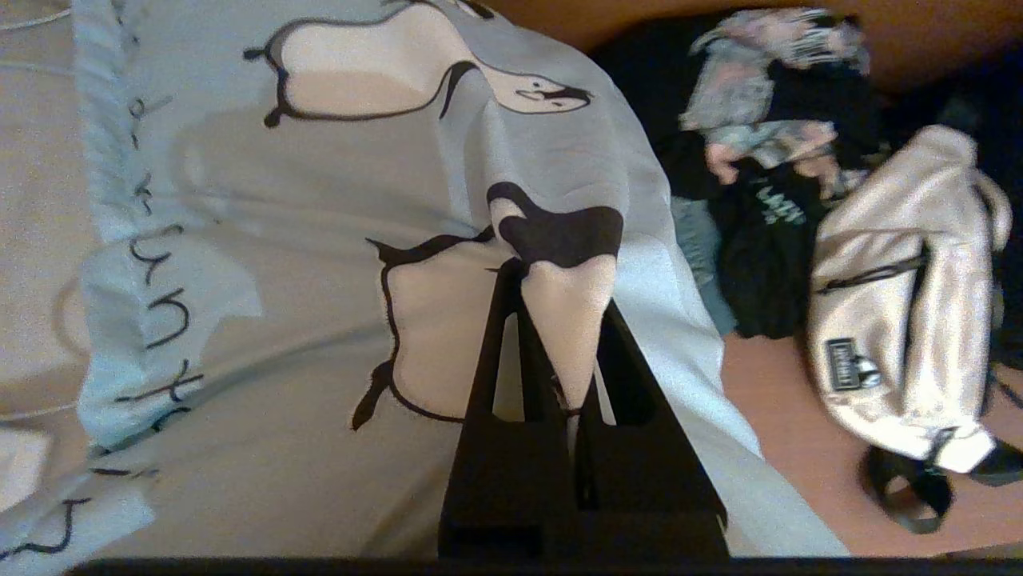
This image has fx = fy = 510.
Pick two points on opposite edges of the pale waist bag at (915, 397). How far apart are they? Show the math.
Real size ≈ 36.1 cm
Opposite edges: (903, 150), (922, 532)
Size in pixels = √((922 - 903)² + (532 - 150)²) = 382 px
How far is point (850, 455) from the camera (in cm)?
50.3
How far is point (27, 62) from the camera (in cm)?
37.1
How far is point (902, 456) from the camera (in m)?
0.491
